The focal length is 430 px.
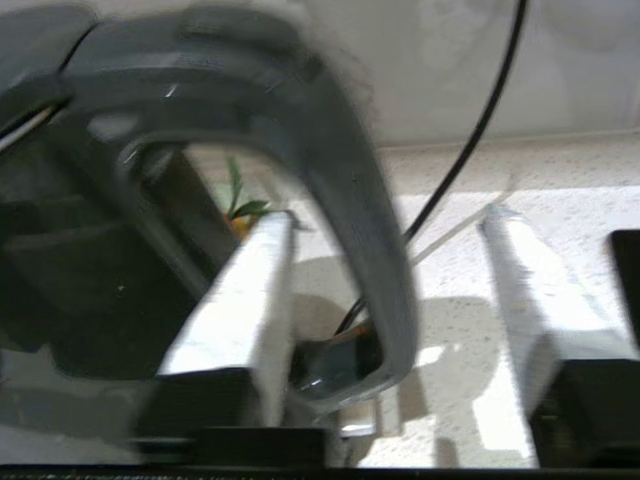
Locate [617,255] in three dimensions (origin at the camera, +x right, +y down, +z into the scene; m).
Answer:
(0.215, 0.011, 0.297)

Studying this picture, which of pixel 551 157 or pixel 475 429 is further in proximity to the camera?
pixel 551 157

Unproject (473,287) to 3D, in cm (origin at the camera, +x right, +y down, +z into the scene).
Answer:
(11.7, 3.6, 32.1)

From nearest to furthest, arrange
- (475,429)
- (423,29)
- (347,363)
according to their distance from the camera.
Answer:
1. (347,363)
2. (475,429)
3. (423,29)

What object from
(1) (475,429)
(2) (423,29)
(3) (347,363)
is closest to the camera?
(3) (347,363)

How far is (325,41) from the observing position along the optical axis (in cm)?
34.6

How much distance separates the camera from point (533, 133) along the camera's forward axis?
35.7 cm

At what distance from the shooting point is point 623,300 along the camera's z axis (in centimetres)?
27.3

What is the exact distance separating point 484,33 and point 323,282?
0.227m

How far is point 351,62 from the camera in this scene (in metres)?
0.352

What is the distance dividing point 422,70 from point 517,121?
9.3 centimetres

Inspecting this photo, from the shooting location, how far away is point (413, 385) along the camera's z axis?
0.282 metres

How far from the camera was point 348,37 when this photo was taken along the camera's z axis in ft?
1.108

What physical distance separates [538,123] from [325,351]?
281 mm

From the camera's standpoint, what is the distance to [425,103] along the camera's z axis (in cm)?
35.6

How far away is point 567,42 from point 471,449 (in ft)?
0.935

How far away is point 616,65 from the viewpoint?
11.99 inches

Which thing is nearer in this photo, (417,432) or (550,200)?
(417,432)

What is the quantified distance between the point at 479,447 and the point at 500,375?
48 mm

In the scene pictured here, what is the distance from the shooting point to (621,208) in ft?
1.065

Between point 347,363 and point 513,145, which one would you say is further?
point 513,145

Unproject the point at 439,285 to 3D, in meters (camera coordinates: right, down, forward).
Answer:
(0.093, 0.035, 0.333)
